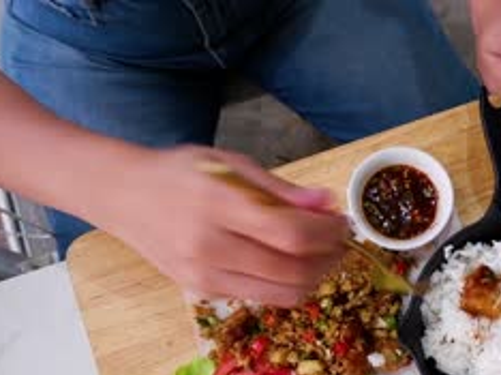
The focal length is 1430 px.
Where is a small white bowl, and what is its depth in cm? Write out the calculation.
Location: (410, 161)
Opposite edges: (347, 193), (452, 196)
Apparent span = √((452 - 347)² + (196 - 193)²) = 105 px
Physical span ≈ 7.4 cm
Distance from the camera = focal length · physical span / apparent span = 1430 · 7.4 / 105 = 100.8 cm
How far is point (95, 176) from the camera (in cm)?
89.6
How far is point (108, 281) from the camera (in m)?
1.032
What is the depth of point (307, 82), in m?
1.148
